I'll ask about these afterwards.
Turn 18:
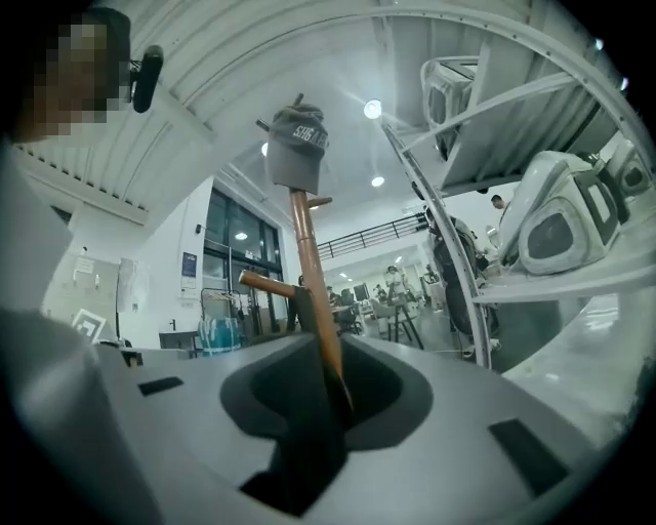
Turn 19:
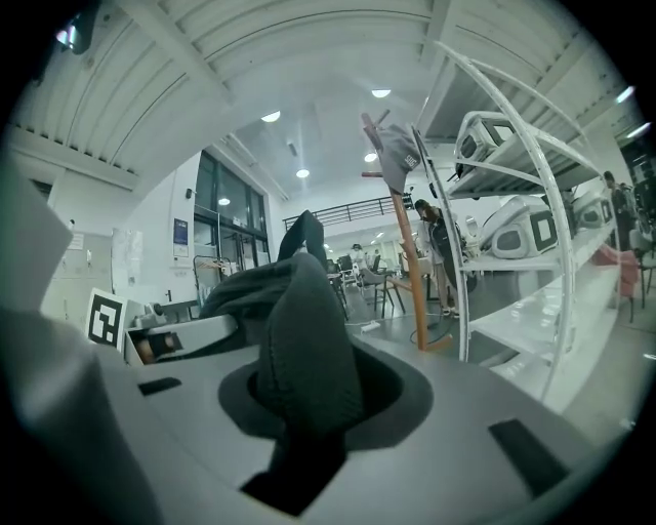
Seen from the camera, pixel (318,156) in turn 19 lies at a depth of 181 in.
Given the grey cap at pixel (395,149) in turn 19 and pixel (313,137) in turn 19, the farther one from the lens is pixel (313,137) in turn 19.
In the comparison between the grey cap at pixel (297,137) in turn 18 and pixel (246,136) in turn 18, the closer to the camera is the grey cap at pixel (297,137) in turn 18.
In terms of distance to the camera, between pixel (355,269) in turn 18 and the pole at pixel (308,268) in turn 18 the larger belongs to pixel (355,269) in turn 18.
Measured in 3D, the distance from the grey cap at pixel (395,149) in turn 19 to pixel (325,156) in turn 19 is 210 in.
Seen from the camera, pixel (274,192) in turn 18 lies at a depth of 186 in.
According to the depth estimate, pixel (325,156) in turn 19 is 184 in from the camera.
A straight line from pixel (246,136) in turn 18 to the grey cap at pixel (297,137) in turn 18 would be 56 in long.
